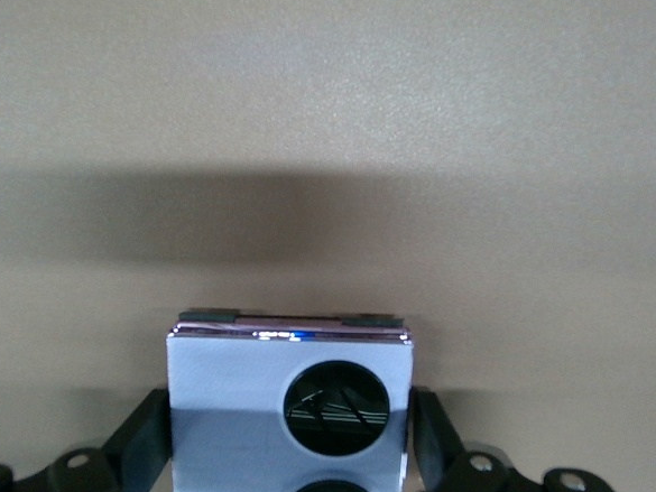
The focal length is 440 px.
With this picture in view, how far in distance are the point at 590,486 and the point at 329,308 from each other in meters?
0.082

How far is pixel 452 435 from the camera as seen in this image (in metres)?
0.120

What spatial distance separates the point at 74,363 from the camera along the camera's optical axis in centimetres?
14.6

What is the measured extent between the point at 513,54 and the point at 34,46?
142 mm

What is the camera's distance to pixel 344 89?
0.427 feet

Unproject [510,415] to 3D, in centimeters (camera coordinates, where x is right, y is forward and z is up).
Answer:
(6.4, 15.1, -5.9)

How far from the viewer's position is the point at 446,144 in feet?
0.438

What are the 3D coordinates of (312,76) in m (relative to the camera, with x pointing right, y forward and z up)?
(-0.005, 0.129, 0.051)

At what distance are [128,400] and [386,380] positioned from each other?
0.089 m

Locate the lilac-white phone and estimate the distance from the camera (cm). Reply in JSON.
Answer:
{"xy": [229, 395], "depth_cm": 13.2}

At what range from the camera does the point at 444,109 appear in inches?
5.17

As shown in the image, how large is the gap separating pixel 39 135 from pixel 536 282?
164 millimetres

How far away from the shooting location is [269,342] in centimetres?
12.8

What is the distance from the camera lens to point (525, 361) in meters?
0.147

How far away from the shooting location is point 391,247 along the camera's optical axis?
0.139 m
